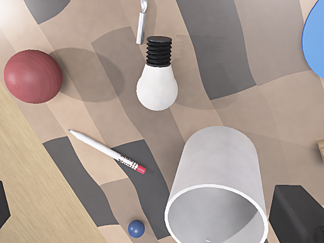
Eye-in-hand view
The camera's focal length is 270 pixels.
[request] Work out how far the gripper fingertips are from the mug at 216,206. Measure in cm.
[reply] The mug at 216,206 is 23.9 cm away.
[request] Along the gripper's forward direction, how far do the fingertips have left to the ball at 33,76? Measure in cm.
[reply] About 19.1 cm.
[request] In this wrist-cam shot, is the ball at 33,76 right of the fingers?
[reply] No
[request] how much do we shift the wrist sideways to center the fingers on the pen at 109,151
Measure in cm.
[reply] Roughly 6.6 cm left.
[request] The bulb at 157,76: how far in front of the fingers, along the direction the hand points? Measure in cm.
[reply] Around 17.9 cm to go.
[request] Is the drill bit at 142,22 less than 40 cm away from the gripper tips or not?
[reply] Yes
